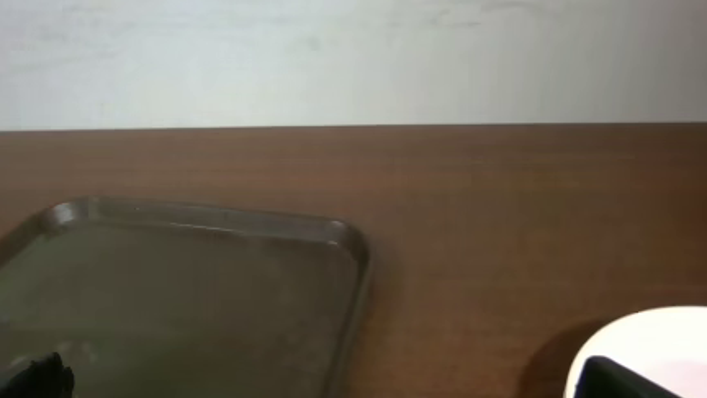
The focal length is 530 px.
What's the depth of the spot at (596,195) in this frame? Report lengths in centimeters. around 48.0 cm
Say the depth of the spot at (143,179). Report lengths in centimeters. around 52.5 cm
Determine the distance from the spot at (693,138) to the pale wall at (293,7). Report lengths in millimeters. around 443 mm
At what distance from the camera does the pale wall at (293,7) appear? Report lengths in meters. around 0.562 m
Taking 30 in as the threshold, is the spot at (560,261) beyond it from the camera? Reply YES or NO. NO
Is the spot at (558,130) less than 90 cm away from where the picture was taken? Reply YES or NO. YES
